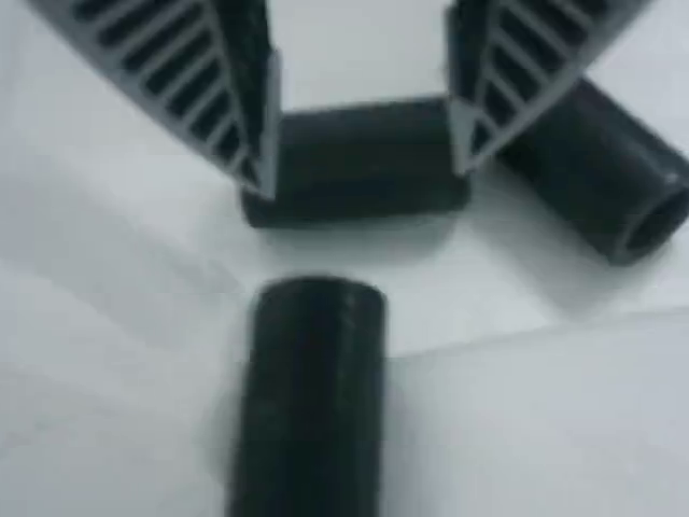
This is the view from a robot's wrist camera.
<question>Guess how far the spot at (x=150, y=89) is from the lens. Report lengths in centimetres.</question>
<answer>7.0 centimetres</answer>
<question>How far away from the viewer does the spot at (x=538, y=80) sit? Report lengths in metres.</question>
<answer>0.073 metres</answer>
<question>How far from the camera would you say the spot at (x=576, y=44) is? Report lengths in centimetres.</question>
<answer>6.6 centimetres</answer>
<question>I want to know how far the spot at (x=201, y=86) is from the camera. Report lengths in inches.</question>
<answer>3.0 inches</answer>
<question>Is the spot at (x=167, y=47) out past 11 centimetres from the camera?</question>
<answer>no</answer>
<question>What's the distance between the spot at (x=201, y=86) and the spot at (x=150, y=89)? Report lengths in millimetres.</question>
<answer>8 millimetres</answer>
